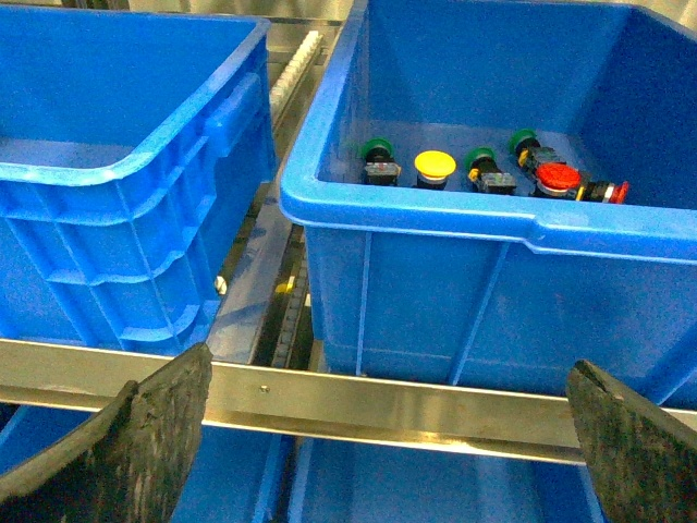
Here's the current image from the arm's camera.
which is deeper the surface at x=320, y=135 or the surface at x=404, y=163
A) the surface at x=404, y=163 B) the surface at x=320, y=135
A
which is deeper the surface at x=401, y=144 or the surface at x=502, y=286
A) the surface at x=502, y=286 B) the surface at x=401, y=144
B
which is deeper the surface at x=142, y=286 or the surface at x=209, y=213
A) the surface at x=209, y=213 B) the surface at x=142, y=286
A
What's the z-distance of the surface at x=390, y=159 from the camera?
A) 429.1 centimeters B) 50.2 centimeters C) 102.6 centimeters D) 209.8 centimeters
B
